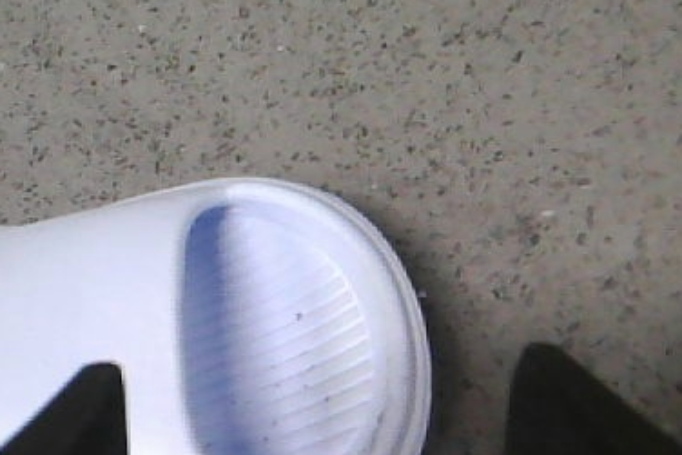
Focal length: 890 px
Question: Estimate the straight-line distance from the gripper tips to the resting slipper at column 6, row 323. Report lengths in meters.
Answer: 0.107 m

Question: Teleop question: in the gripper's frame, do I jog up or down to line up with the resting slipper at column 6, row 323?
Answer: down

